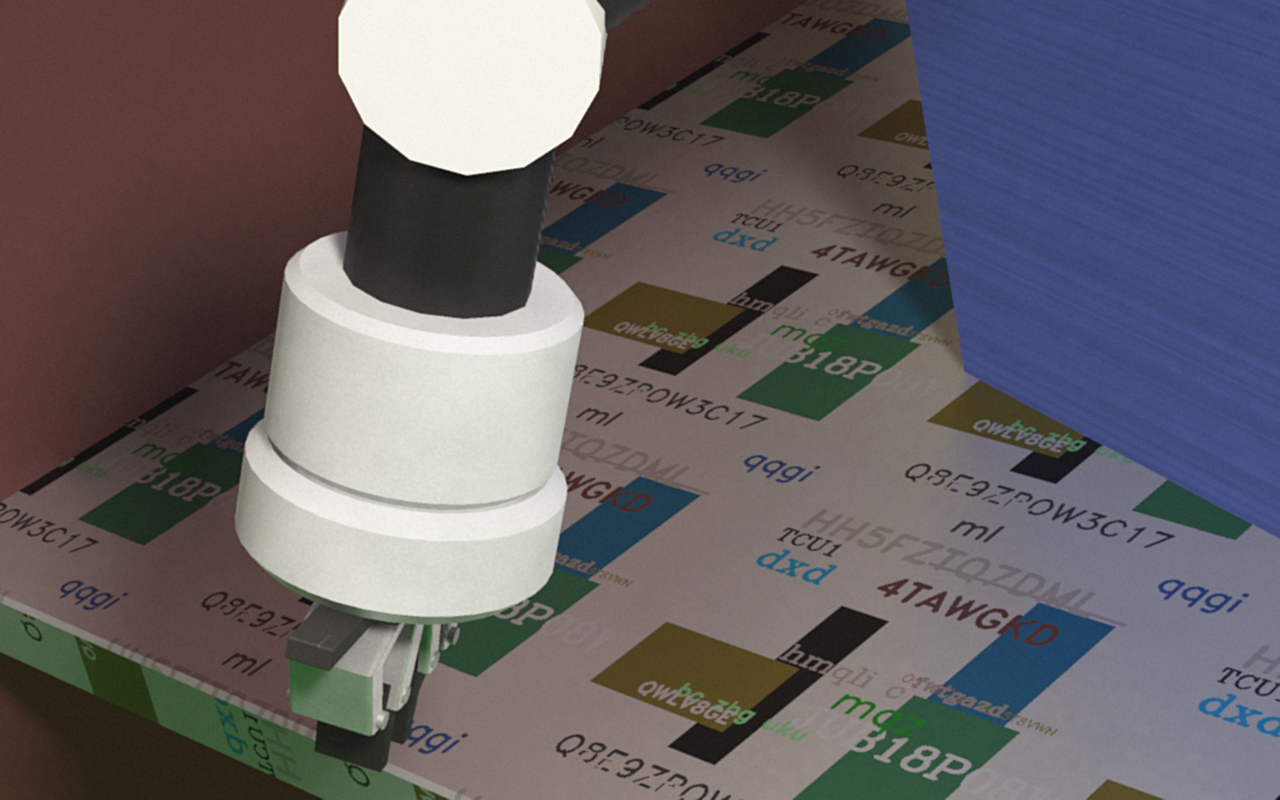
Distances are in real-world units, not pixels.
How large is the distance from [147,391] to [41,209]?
0.094 meters

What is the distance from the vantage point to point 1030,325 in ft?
3.519

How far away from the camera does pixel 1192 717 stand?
0.920m

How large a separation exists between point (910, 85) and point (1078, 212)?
13.70 inches

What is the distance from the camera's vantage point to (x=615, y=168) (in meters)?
1.338

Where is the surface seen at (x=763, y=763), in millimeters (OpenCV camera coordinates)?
(38, 111, 941)

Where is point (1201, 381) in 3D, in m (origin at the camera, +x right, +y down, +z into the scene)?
(0.182, -0.006, 0.995)

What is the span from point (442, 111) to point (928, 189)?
0.603 meters

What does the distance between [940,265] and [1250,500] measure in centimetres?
23.5

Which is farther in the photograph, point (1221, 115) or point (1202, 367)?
point (1202, 367)

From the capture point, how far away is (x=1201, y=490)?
3.352 feet

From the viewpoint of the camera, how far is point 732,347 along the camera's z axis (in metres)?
1.176

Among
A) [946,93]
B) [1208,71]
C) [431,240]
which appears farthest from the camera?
[946,93]

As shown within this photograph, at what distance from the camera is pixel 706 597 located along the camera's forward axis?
102.7cm

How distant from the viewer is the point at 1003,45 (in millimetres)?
1014

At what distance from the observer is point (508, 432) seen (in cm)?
71.4

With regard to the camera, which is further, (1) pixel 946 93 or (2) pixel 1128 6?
(1) pixel 946 93

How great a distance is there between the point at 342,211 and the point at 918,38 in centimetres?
31.2

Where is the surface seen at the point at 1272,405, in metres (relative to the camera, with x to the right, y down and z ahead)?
(0.199, 0.002, 0.966)

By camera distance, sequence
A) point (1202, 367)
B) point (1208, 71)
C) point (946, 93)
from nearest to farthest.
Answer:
point (1208, 71) → point (1202, 367) → point (946, 93)

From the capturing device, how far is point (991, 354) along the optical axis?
3.622 ft

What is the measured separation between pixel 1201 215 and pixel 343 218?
437 millimetres
